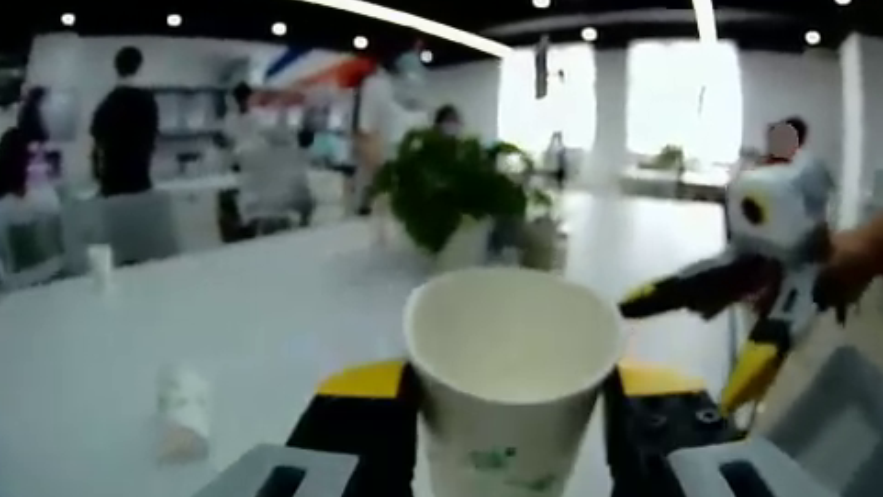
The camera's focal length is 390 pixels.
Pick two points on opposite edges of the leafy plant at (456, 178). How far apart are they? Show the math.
Physical size ≈ 29.6 cm
Opposite edges: (391, 205), (520, 152)
Size in the image = √((520 - 391)² + (205 - 152)²) = 139 px
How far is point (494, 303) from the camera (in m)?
0.127
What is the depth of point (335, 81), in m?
5.576
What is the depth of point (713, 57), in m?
4.699
